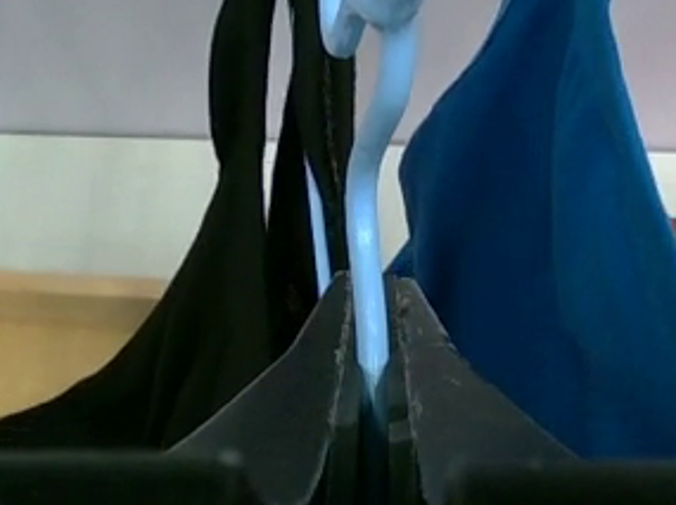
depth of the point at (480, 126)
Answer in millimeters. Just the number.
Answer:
398
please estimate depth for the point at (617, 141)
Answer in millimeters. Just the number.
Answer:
288
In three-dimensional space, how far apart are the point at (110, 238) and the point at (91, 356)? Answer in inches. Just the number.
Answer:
4.1
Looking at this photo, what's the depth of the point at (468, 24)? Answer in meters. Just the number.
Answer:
0.669
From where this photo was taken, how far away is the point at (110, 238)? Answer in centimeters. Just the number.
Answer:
72.4
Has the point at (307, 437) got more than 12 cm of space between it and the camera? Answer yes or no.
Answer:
No
